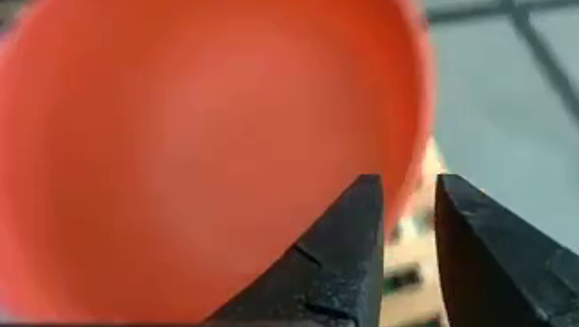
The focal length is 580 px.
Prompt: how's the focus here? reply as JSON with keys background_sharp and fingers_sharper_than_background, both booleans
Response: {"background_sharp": false, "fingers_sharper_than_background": true}

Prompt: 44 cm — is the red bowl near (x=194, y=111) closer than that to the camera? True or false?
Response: true

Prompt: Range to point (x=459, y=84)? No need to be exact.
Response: approximately 166 cm

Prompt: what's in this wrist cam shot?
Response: A blurry close-up of a red-orange bowl-like object, with two dark gripper fingers in front and a pale grey surface with dark lines at the upper right.

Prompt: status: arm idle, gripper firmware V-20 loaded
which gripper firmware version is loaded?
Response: V-20

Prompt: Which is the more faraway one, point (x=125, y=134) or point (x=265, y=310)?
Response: point (x=125, y=134)

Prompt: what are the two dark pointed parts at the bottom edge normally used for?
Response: gripping and picking up objects

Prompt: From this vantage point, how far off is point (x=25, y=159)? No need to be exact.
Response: approximately 20 cm

